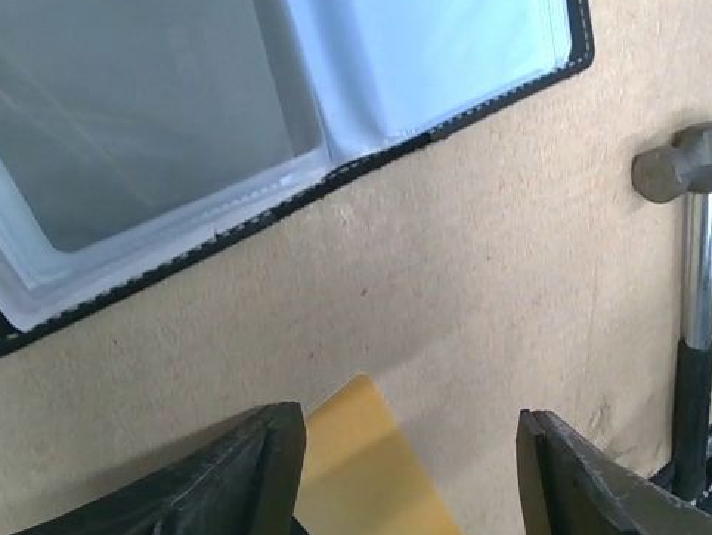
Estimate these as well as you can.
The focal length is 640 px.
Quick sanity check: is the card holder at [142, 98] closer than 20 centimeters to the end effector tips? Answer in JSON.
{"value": true}
